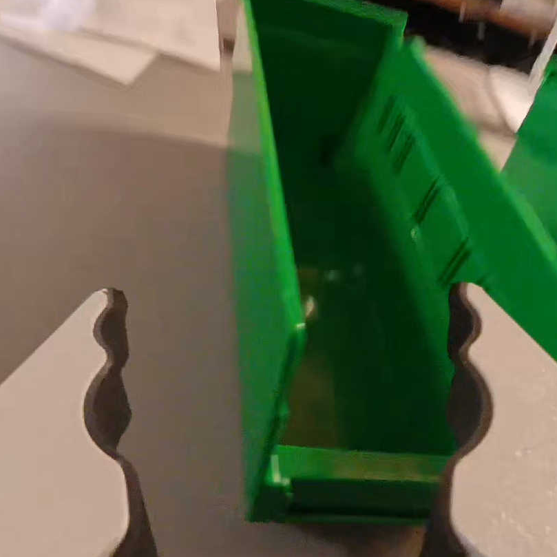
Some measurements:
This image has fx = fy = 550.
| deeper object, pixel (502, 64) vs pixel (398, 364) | pixel (502, 64) |
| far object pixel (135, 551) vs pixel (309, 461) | pixel (309, 461) |
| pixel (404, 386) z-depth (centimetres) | 25 |
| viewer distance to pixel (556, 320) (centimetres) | 18 |
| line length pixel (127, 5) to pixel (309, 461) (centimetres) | 49 |
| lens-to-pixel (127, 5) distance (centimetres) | 53 |
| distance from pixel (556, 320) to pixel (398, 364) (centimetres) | 9 |
